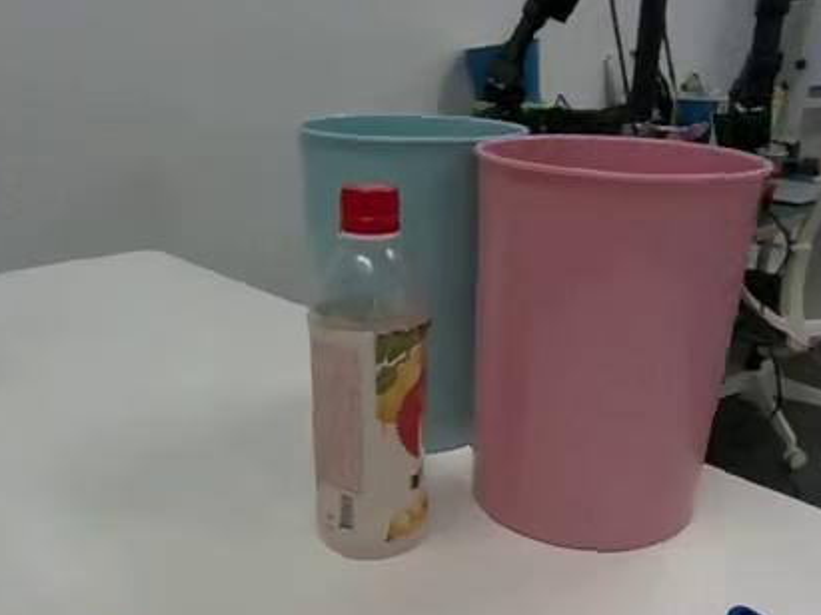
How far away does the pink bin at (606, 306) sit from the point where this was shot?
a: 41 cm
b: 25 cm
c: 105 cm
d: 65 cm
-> a
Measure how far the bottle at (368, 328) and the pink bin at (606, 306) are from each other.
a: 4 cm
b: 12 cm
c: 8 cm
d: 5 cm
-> b
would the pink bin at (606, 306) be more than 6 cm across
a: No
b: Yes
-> b
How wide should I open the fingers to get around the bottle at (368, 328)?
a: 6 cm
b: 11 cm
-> a
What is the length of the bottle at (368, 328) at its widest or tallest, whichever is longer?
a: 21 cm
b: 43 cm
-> a
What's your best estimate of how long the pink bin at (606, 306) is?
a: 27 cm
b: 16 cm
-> a
